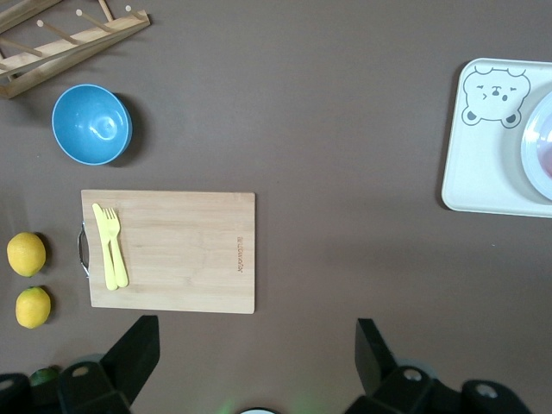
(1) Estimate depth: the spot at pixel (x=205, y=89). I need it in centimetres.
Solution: 60 cm
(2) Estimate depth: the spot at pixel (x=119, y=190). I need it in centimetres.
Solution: 63 cm
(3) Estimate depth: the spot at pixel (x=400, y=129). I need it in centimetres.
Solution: 60 cm
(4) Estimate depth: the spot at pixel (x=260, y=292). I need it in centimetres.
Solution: 66 cm
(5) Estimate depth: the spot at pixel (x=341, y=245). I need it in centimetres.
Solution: 64 cm
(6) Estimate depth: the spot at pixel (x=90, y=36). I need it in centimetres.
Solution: 55 cm
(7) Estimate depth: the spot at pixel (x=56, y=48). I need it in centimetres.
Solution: 55 cm
